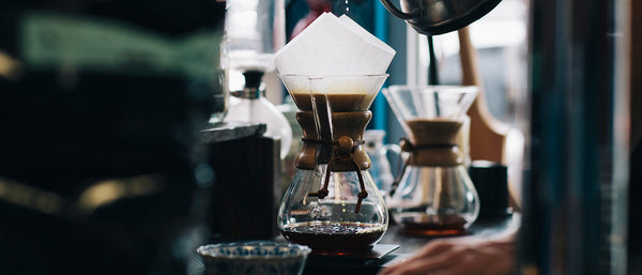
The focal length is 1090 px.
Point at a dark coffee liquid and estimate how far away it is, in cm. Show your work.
Position in the image: (334, 237)
Edge pixels: (281, 233), (380, 238)
Apparent size = √((380 - 281)² + (238 - 233)²) = 99 px
Actual size ≈ 11.7 cm
Depth = focal length × actual size / apparent size = 1090 × 11.7 / 99 = 128.8 cm
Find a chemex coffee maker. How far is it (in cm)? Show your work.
Position in the image: (333, 137)
Edge pixels: (333, 15), (333, 253)
Apparent size = 253 - 15 = 238 px
Actual size ≈ 28.6 cm
Depth = focal length × actual size / apparent size = 1090 × 28.6 / 238 = 131.0 cm
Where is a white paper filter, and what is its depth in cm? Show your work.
Position in the image: (334, 50)
Edge pixels: (276, 54), (393, 49)
Apparent size = √((393 - 276)² + (54 - 49)²) = 117 px
Actual size ≈ 14.1 cm
Depth = focal length × actual size / apparent size = 1090 × 14.1 / 117 = 131.4 cm
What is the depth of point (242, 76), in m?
1.644
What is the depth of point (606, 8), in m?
0.689
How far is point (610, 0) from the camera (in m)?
0.690
